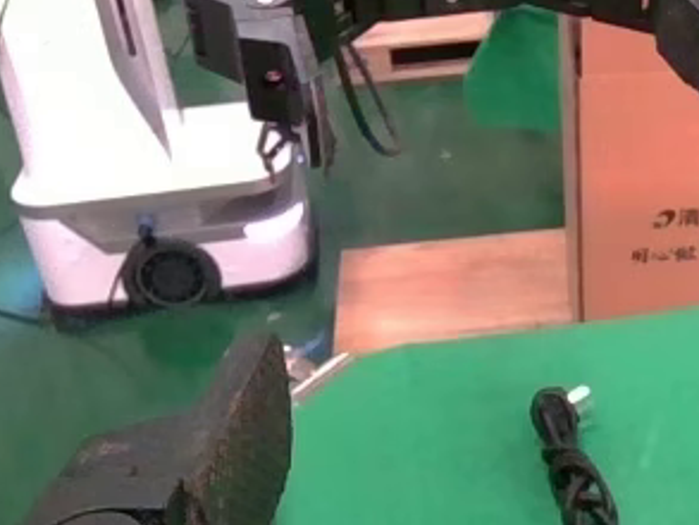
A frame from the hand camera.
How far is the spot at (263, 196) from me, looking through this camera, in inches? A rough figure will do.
Approx. 89 in.

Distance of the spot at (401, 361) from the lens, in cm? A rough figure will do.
Approx. 93 cm.

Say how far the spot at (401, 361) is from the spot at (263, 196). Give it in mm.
Approx. 1354 mm.

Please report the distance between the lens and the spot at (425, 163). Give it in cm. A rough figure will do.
Approx. 266 cm.

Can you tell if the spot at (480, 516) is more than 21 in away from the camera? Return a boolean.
True

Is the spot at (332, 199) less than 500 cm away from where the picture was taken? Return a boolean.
True

